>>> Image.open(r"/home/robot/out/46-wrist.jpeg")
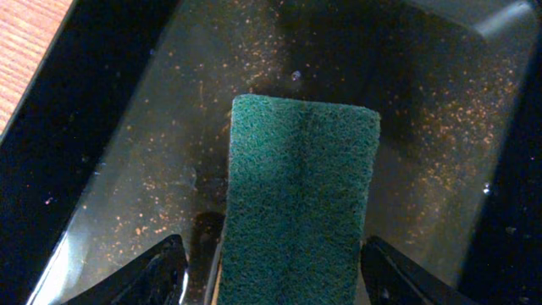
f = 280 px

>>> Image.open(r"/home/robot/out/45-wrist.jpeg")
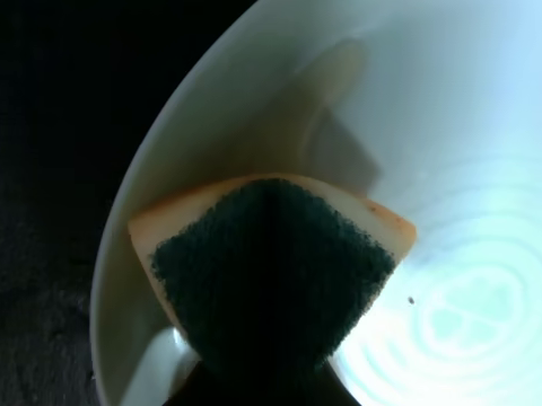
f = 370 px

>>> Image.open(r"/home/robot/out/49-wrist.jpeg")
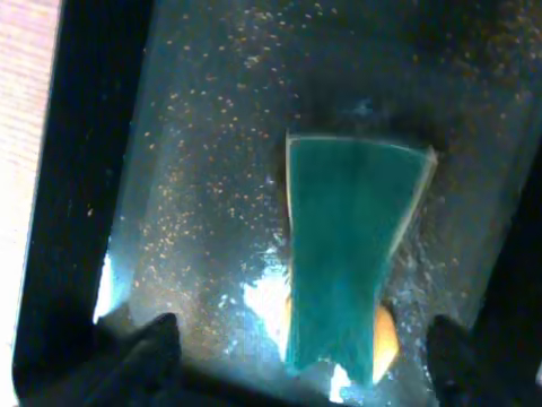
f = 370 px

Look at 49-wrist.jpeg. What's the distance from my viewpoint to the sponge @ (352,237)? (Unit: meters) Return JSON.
{"value_m": 0.127}
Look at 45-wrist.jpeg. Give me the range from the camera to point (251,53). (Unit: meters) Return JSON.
{"value_m": 0.077}
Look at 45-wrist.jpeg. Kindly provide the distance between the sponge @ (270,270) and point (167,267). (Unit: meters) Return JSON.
{"value_m": 0.020}
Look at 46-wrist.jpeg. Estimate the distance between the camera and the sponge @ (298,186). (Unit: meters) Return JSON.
{"value_m": 0.095}
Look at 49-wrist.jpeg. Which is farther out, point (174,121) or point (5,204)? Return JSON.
{"value": "point (5,204)"}
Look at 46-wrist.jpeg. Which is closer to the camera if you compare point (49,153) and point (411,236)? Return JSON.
{"value": "point (49,153)"}
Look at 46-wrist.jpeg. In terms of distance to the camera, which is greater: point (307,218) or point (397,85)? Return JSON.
{"value": "point (397,85)"}
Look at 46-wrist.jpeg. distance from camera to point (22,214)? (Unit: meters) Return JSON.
{"value_m": 0.097}
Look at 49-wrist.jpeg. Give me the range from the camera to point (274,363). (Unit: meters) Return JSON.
{"value_m": 0.174}
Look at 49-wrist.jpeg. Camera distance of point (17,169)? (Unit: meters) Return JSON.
{"value_m": 0.192}
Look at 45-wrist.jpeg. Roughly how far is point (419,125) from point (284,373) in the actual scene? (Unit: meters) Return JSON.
{"value_m": 0.061}
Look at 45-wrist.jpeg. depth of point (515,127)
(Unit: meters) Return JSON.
{"value_m": 0.086}
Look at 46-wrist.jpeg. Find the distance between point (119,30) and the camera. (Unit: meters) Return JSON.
{"value_m": 0.105}
